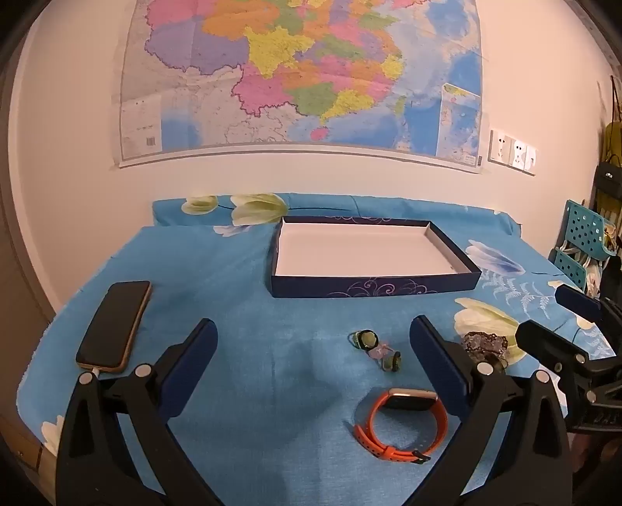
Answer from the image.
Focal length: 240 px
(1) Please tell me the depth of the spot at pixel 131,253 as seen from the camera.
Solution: About 33.7 cm from the camera.
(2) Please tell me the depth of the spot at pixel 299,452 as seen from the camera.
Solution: About 12.8 cm from the camera.
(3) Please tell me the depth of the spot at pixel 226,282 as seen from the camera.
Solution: About 29.8 cm from the camera.
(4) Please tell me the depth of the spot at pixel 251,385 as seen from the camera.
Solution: About 17.8 cm from the camera.
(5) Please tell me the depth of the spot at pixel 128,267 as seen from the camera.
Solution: About 30.2 cm from the camera.
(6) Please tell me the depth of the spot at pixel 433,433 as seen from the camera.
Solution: About 13.3 cm from the camera.
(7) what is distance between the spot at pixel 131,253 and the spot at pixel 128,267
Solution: Looks like 4.9 cm.
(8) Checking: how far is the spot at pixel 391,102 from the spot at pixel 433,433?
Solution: Best guess: 54.8 cm.
